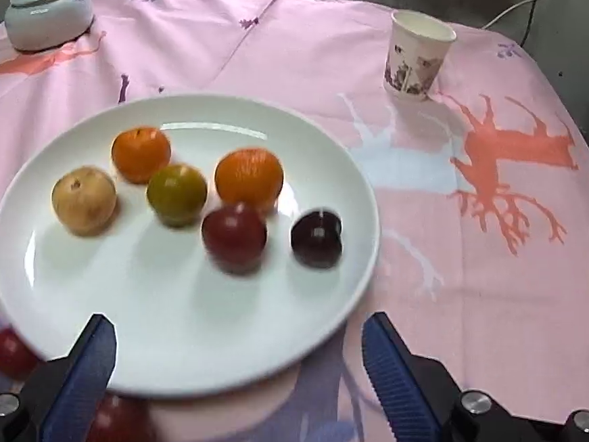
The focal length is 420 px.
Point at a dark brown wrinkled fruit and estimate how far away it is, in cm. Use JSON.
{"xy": [316, 233], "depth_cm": 24.5}
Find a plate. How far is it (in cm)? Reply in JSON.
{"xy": [196, 327], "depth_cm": 23.0}
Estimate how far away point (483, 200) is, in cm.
29.5
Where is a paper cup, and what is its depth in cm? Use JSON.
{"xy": [421, 40], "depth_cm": 35.4}
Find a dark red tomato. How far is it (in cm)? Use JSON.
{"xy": [11, 355], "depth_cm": 19.4}
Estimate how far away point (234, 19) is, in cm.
54.7
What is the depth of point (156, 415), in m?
0.20
